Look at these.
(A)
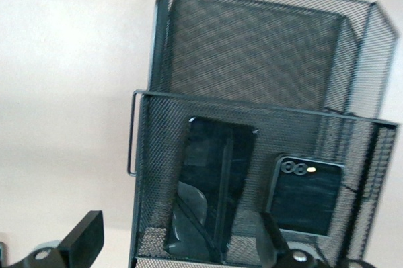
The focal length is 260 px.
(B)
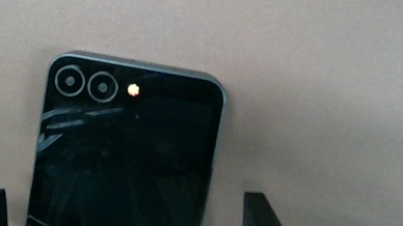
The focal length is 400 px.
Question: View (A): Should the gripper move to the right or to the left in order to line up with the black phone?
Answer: right

